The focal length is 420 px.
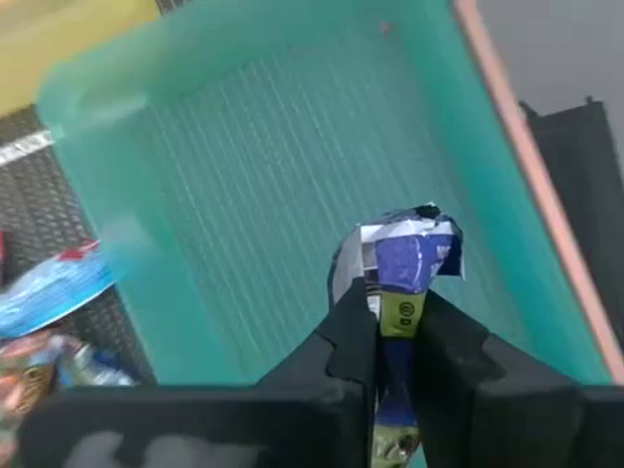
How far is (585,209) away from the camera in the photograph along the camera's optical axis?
0.239 meters

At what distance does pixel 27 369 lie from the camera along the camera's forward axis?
0.819ft

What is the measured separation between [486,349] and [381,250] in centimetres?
2.7

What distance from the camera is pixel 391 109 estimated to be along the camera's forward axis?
24.2cm

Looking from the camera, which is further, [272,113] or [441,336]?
[272,113]

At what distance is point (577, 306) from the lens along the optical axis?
0.174 meters

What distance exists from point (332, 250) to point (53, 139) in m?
0.148

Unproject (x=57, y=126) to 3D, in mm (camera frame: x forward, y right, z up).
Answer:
(203, -118, 50)

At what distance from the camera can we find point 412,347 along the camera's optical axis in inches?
3.31

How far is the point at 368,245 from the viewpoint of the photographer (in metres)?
0.088

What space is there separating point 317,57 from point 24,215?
19.9 cm

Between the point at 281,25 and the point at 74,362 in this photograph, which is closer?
the point at 281,25

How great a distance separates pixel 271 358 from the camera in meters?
0.251

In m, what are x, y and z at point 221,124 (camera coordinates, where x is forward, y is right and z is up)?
(0.249, -0.052, 0.064)

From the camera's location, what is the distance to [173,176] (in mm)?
253

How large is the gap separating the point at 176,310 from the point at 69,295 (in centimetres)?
5.8

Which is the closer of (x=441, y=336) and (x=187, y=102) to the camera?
(x=441, y=336)

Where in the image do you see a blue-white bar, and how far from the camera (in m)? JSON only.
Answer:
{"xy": [410, 260], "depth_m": 0.082}
